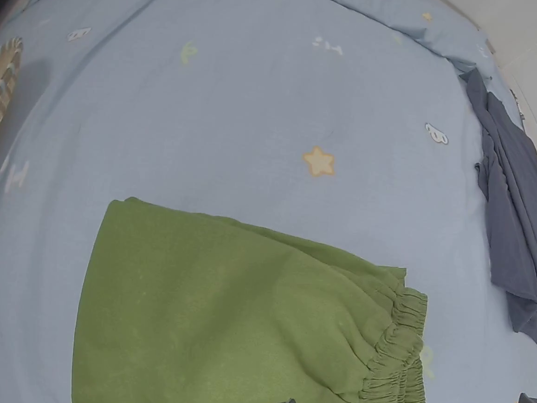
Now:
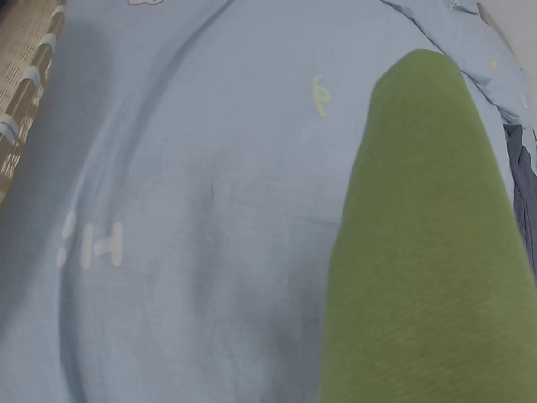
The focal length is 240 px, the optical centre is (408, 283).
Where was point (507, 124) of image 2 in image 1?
[461, 73]
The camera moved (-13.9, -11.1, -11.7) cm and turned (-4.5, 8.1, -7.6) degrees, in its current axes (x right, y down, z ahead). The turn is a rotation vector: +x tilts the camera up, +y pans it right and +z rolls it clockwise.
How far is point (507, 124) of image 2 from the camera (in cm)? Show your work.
Match in image 1: (461, 73)
Lens distortion: too large to triangulate
Estimated depth ≈ 61.2 cm
